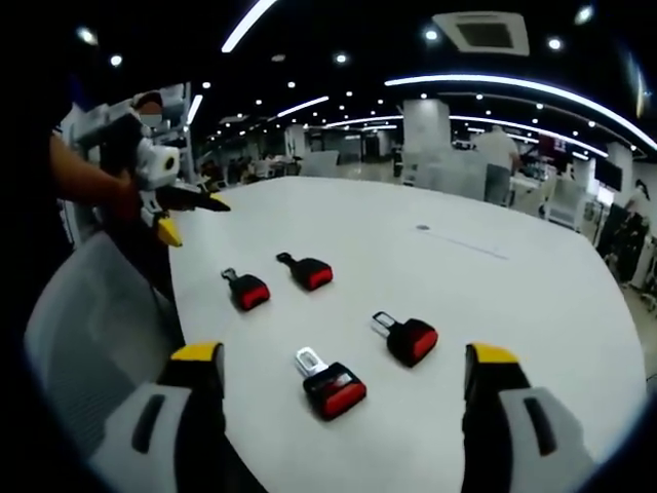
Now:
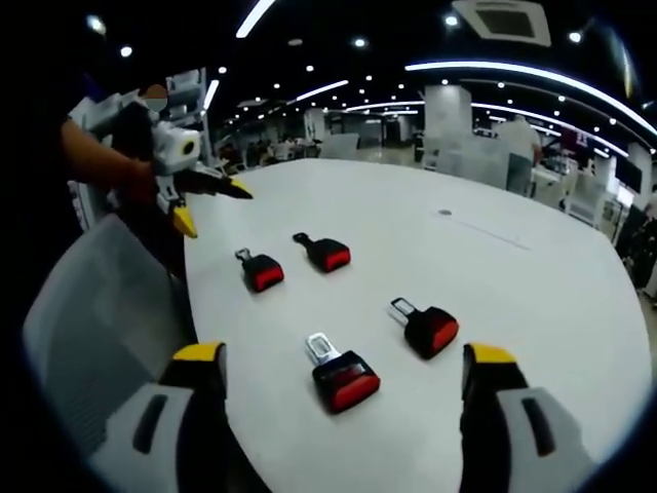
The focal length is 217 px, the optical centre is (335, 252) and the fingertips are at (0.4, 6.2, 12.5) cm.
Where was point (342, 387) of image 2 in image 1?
[332, 396]
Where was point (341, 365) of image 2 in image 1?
[329, 376]
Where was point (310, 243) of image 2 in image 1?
[293, 263]
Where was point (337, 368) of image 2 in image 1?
[325, 379]
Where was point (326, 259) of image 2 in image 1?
[310, 277]
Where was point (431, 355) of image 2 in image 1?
[413, 363]
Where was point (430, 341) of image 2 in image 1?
[411, 350]
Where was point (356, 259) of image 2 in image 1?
[338, 277]
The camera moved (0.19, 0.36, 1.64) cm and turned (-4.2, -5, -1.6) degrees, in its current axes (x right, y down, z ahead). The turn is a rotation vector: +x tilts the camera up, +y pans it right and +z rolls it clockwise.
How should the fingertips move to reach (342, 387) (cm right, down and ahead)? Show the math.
Same point in image 1: (332, 396)
Lens distortion: too large to triangulate
Estimated depth: about 15.3 cm
Right of the camera: about 0.5 cm
Down from the camera: about 11.1 cm
Offset = (right, down, depth) - fingertips = (0.5, 11.1, 15.3) - (0.4, 6.2, 12.5) = (0.1, 4.9, 2.8) cm
Between the fingers? no
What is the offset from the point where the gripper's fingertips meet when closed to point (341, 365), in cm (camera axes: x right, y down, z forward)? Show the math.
Same point in image 1: (329, 376)
Lens distortion: too large to triangulate
Estimated depth: about 17.2 cm
Right of the camera: about 0.5 cm
Down from the camera: about 9.8 cm
Offset = (right, down, depth) - fingertips = (0.5, 9.8, 17.2) - (0.4, 6.2, 12.5) = (0.1, 3.6, 4.7) cm
Between the fingers? no
